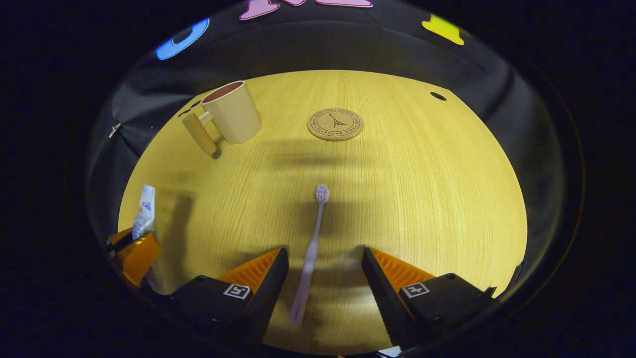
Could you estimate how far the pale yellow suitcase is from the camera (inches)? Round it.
no pale yellow suitcase visible
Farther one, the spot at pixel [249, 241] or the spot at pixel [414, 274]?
spot at pixel [249, 241]
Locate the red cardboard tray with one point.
not in view
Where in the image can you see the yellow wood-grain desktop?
[437, 199]
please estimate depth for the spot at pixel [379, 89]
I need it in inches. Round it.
12
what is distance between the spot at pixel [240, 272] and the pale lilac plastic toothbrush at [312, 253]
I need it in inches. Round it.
3
